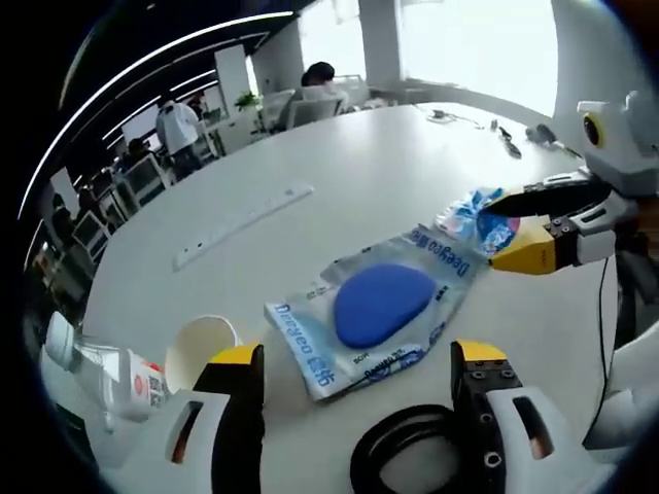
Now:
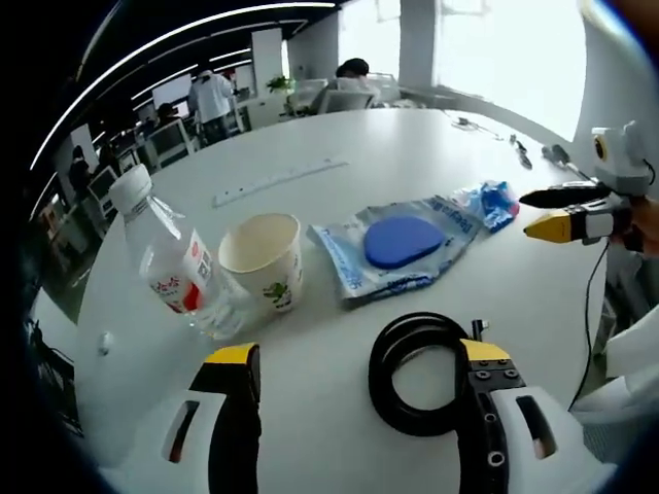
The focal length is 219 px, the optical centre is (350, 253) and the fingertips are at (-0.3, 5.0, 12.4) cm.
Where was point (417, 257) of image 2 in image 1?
[402, 325]
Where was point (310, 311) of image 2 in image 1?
[277, 410]
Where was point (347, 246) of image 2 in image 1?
[313, 324]
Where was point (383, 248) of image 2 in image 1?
[358, 320]
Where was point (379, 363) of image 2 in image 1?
[366, 458]
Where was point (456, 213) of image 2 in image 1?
[447, 251]
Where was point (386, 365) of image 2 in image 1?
[374, 459]
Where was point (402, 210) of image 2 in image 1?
[379, 255]
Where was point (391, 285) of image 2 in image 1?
[370, 373]
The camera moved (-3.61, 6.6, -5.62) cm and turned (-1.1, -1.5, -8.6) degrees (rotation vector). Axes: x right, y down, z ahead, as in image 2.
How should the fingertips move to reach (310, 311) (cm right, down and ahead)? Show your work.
Same point in image 1: (277, 410)
Lens distortion: too large to triangulate
Estimated depth ≈ 21.3 cm
Right of the camera ≈ -4.1 cm
Down from the camera ≈ 5.8 cm
Offset = (right, down, depth) - fingertips = (-4.1, 5.8, 21.3) - (-0.3, 5.0, 12.4) = (-3.8, 0.8, 8.9) cm
Is that point where the fingertips would close? no
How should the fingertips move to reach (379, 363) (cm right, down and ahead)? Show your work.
Same point in image 1: (366, 458)
Lens distortion: too large to triangulate
Estimated depth ≈ 16.7 cm
Right of the camera ≈ 2.4 cm
Down from the camera ≈ 9.3 cm
Offset = (right, down, depth) - fingertips = (2.4, 9.3, 16.7) - (-0.3, 5.0, 12.4) = (2.7, 4.3, 4.3) cm
Is that point where the fingertips would close? no
